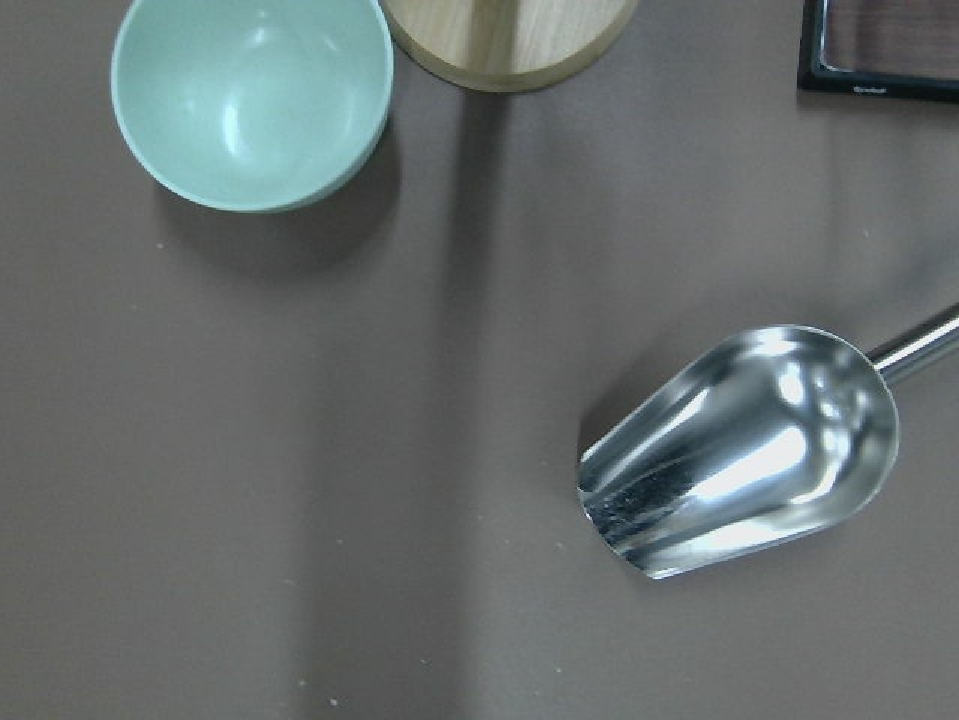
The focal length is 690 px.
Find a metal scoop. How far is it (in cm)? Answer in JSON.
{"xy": [770, 438], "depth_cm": 33.1}
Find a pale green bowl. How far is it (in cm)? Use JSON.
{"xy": [250, 104], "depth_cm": 37.3}
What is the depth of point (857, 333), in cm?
35.2
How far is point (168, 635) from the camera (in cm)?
36.7
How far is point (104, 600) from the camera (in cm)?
37.0
